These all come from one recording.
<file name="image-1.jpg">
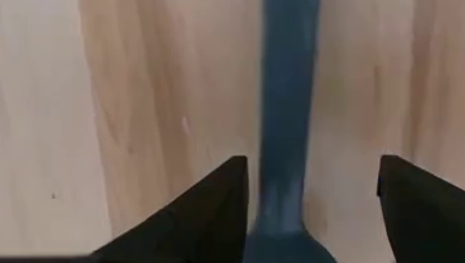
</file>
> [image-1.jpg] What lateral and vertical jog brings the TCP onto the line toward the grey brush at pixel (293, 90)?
left: 0.006 metres, up: 0.019 metres
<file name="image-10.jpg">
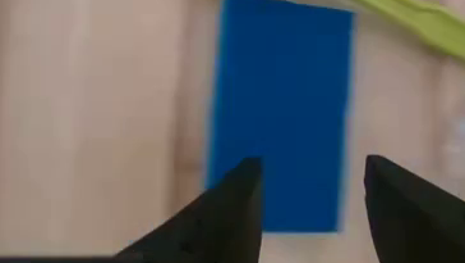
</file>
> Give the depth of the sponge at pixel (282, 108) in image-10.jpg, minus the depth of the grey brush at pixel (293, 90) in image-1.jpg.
0.067 metres
